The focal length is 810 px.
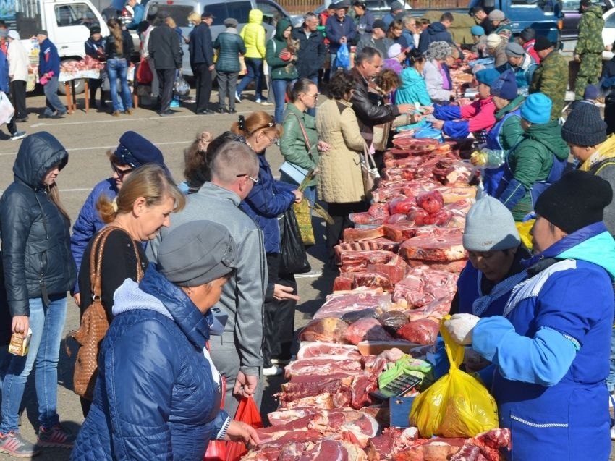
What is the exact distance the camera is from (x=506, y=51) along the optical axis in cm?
1157

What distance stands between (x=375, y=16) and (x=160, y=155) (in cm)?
2050

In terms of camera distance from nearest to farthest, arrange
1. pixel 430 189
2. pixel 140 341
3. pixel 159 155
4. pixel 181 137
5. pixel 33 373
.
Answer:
pixel 140 341 < pixel 159 155 < pixel 33 373 < pixel 430 189 < pixel 181 137

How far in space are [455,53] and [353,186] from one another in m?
11.0

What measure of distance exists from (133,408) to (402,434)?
4.55ft

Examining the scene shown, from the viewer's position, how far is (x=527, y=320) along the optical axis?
9.86 ft

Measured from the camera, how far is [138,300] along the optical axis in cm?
274

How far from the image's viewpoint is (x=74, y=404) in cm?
597

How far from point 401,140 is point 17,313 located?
6.55 meters

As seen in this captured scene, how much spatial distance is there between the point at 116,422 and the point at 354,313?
2.94m

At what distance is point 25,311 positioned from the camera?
4852mm

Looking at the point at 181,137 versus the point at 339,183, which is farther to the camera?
the point at 181,137

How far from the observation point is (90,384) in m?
3.93

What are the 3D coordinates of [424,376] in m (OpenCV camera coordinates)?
(0.58, 0.73, 4.04)

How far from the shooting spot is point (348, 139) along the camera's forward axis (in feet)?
27.5

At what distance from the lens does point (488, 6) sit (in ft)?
76.4

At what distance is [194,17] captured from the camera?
1778 cm

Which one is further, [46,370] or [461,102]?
[461,102]

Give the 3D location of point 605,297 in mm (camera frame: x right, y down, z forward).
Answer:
(1086, 245, 2951)

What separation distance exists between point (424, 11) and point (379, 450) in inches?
995

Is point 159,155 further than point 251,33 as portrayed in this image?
No

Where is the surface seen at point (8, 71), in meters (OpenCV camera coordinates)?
(-5.75, -3.06, 15.59)

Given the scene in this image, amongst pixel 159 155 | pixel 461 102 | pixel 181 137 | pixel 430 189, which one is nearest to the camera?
pixel 159 155
